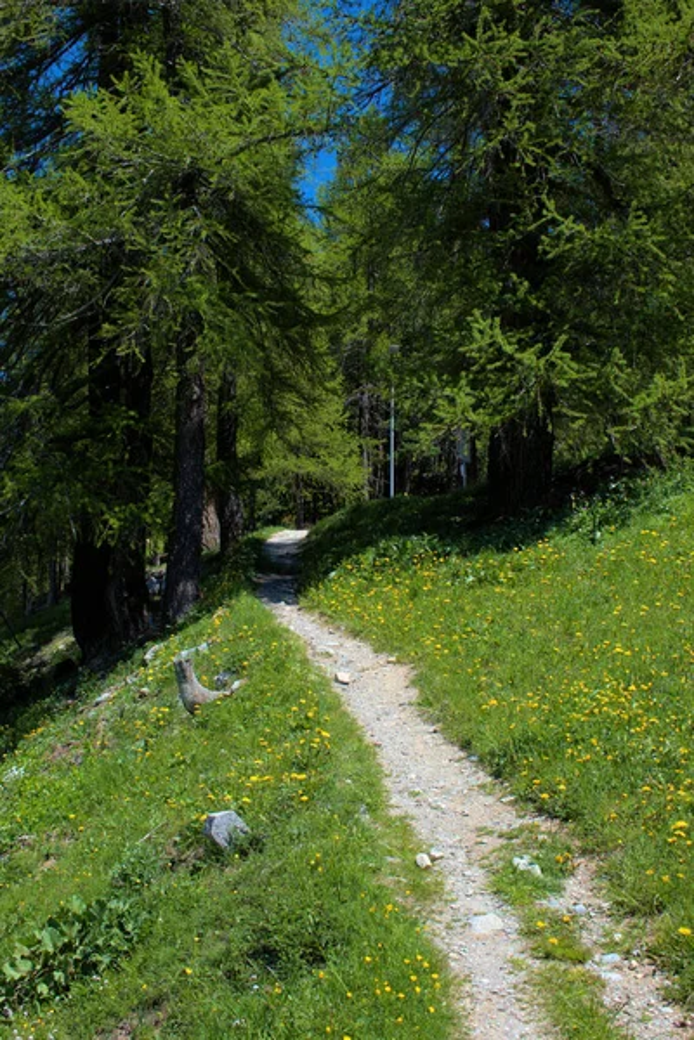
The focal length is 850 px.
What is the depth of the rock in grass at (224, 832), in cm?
568.4
